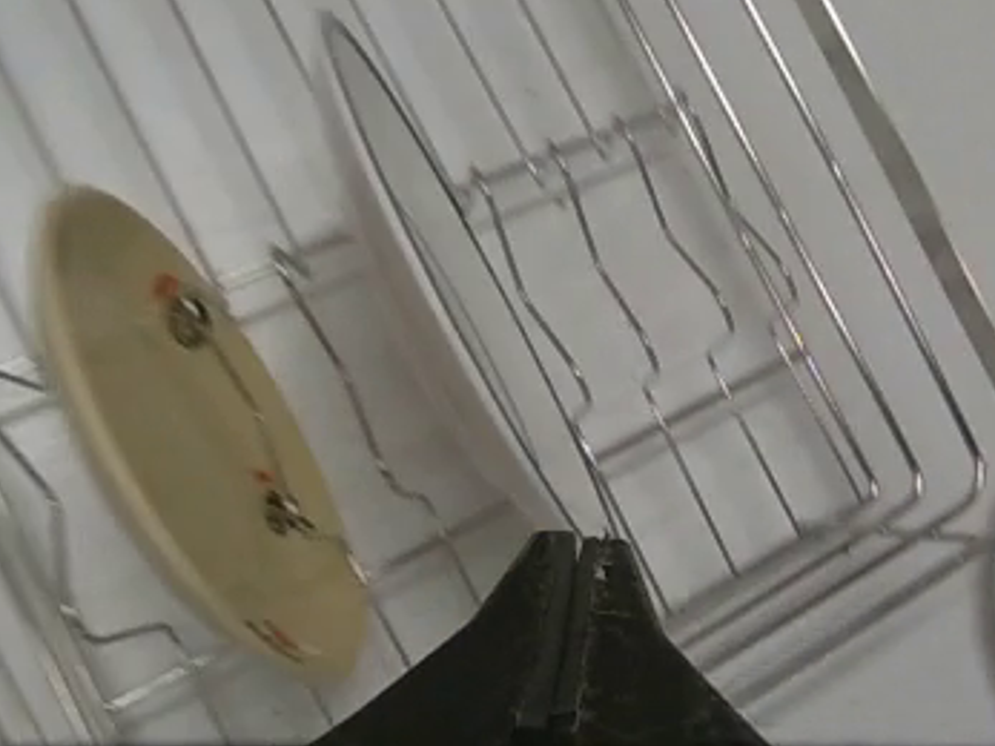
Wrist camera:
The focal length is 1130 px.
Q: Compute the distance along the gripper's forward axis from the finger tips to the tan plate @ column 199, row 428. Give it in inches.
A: 4.7 inches
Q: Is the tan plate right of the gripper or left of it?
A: left
